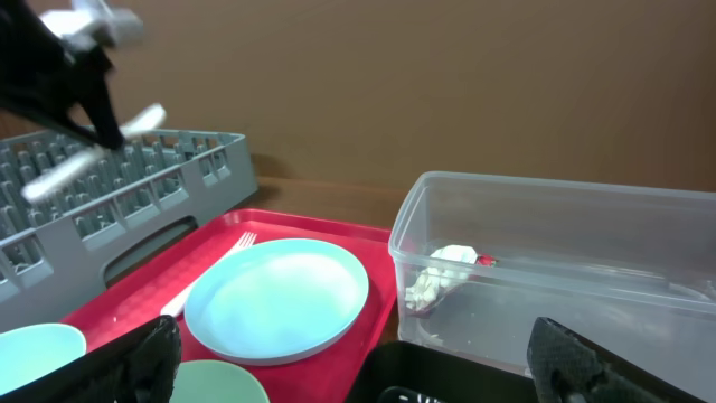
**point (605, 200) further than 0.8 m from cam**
No

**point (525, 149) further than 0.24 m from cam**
Yes

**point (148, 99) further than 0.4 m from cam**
Yes

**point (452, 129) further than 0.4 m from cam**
Yes

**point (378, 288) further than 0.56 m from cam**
No

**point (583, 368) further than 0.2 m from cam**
No

